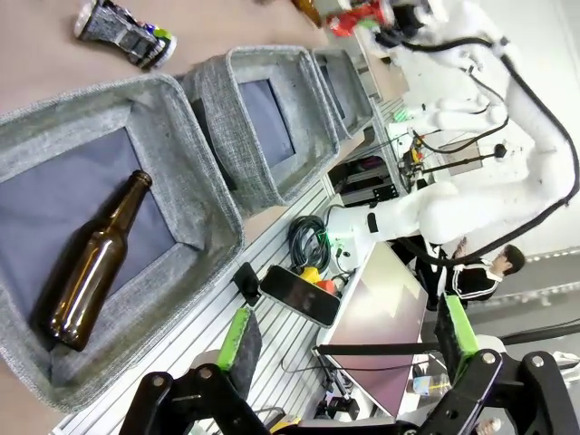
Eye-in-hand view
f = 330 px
**Please tell me the depth of the brown bottle near [90, 267] as seen from the camera.
(A) 15.0 centimetres (B) 43.1 centimetres (C) 8.9 centimetres (D) 25.5 centimetres**
D

**Please tell me the depth of pixel [261, 175] as seen from the camera.
(A) 171.2 centimetres (B) 83.4 centimetres (C) 19.8 centimetres (D) 40.7 centimetres**
D

**Please tell me the depth of pixel [316, 416] as seen from the camera.
(A) 40.5 centimetres (B) 78.1 centimetres (C) 21.0 centimetres (D) 10.9 centimetres**
B

**Please tell me the depth of pixel [116, 188] as seen from the camera.
(A) 12.4 centimetres (B) 20.2 centimetres (C) 32.9 centimetres (D) 53.6 centimetres**
C

**Please tell me the depth of pixel [441, 326] as seen from the camera.
(A) 9.0 centimetres (B) 26.9 centimetres (C) 13.0 centimetres (D) 18.7 centimetres**
C

**Please tell me the depth of pixel [207, 231] as seen from the camera.
(A) 150.8 centimetres (B) 39.8 centimetres (C) 62.1 centimetres (D) 96.8 centimetres**
B

**Give an estimate of the distance between pixel [207, 231] and the brown bottle near [90, 267].
(A) 16.6 centimetres (B) 64.9 centimetres (C) 32.8 centimetres**
A

**closest to cam between pixel [59, 117] and pixel [287, 179]?
(A) pixel [59, 117] (B) pixel [287, 179]**
A

